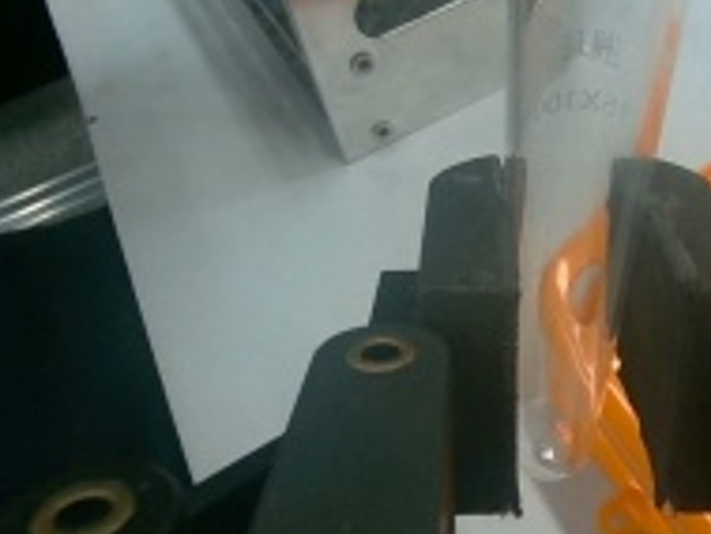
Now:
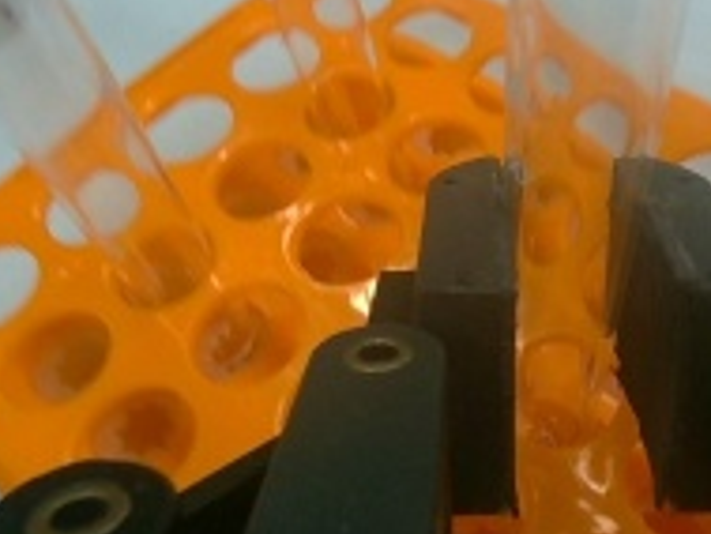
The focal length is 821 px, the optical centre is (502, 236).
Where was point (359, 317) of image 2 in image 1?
out of view
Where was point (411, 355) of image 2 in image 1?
on the gripper
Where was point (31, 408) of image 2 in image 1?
hidden
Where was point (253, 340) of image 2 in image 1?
out of view
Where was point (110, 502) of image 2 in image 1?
on the gripper
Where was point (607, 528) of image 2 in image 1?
out of view
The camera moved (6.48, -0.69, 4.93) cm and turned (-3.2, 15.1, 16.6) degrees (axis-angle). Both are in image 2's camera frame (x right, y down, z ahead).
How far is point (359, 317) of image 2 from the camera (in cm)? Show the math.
Match in image 1: out of view, so can't triangulate
Depth by eye: about 13.0 cm
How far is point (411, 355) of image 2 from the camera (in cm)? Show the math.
Match in image 1: it moves with the camera, so can't triangulate
Depth by eye: about 7.2 cm
